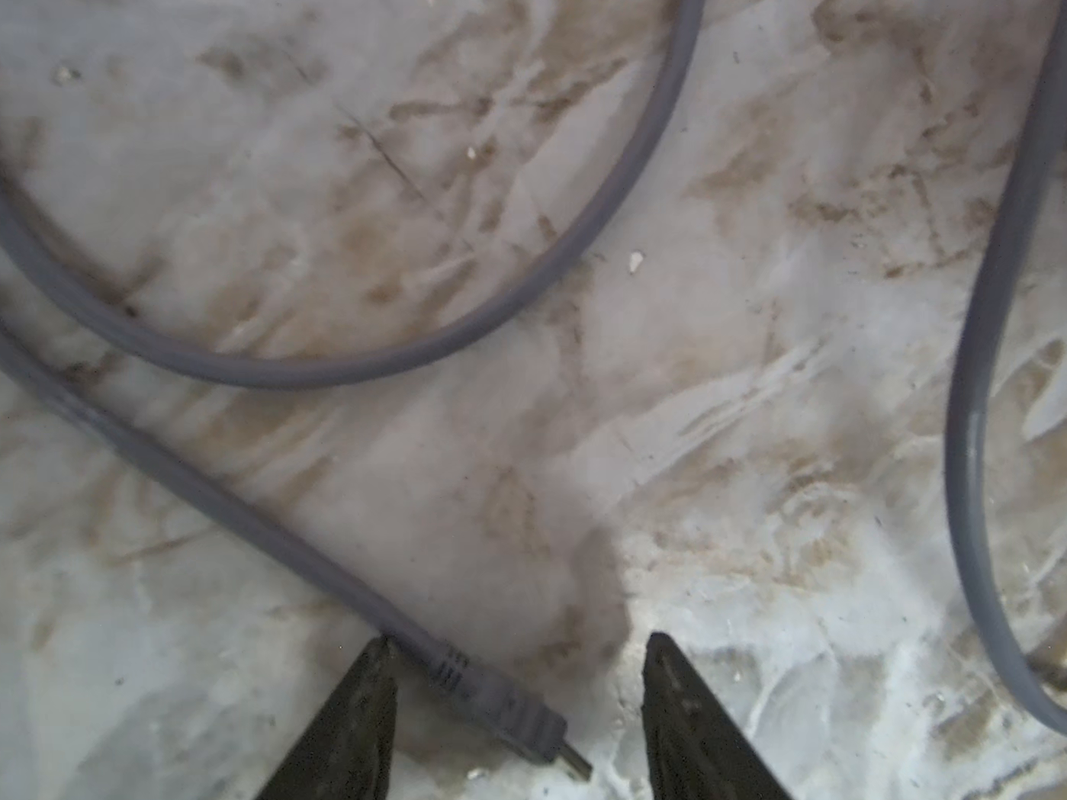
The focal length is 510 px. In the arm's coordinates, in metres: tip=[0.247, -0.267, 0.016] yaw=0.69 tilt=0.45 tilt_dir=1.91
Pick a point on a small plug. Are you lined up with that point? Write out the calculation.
Small plug: pixel (512, 711)
Going straight down, the gripper lands at: (513, 649)
Gap right in the picture: about 0.000 m
Gap up in the picture: about -0.011 m
Picture right, in the arm's axes = (cos(yaw), sin(yaw)) = (cos(0.69), sin(0.69)) = (0.771, 0.637)
Picture up, in the arm's axes = (-sin(yaw), cos(yaw)) = (-0.637, 0.771)
Move = gap right * picture right + gap up * picture up = 0.000 * (0.771, 0.637) + (-0.011) * (-0.637, 0.771) = (0.007, -0.008) m
New position = tip + move = (0.247, -0.267) + (0.007, -0.008) = (0.254, -0.275) m
Distance to move = sqrt(0.007^2 + (-0.008)^2) = 0.011 m
Lined up (within 0.02 m)? 0.011 < 0.02, so yes
